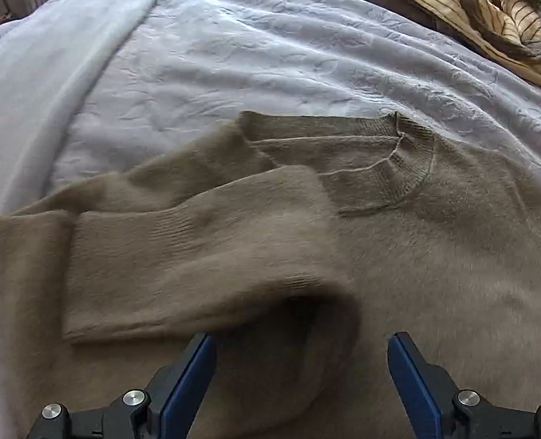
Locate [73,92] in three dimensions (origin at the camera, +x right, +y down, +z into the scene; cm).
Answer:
(-21.9, -14.5, 26.5)

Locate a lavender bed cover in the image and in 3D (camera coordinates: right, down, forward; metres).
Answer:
(249,44), at (-0.029, -0.205, 0.314)

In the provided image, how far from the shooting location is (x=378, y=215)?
0.666ft

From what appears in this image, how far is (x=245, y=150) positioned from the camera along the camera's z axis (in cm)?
22.0

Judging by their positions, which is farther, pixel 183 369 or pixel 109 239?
pixel 109 239

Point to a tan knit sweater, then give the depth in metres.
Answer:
(471, 265), 0.184 metres

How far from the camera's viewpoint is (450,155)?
9.26 inches

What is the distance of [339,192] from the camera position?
210 millimetres

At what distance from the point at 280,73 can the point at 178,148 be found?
140 mm

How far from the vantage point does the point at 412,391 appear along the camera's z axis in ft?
0.252

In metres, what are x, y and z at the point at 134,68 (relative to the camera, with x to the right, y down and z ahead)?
(-0.155, -0.171, 0.289)

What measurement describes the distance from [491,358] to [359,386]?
91 mm

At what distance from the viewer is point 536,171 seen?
9.48 inches

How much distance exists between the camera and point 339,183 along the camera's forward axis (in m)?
0.214

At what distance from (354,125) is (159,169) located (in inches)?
6.31

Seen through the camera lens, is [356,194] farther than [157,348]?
Yes

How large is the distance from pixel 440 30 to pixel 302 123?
38.0 cm

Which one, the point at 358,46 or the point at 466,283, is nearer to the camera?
the point at 466,283

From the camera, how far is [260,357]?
0.150m
